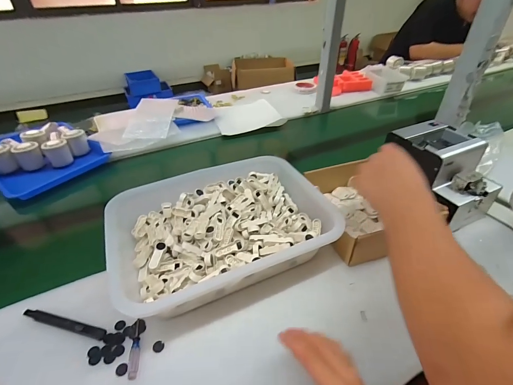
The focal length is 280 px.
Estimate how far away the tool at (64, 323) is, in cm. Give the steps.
Opposite edges: (24, 311), (105, 335)
True size across the line of sight ≈ 12.2 cm
Apparent size = √((105 − 24)² + (335 − 311)²) = 84 px
Depth = focal length × true size ÷ apparent size = 280 × 12.2 ÷ 84 = 40.7 cm
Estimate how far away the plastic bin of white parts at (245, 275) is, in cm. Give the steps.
Opposite edges: (108, 284), (343, 217)
True size across the line of sight ≈ 44.6 cm
Apparent size = √((343 − 108)² + (284 − 217)²) = 244 px
Depth = focal length × true size ÷ apparent size = 280 × 44.6 ÷ 244 = 51.2 cm
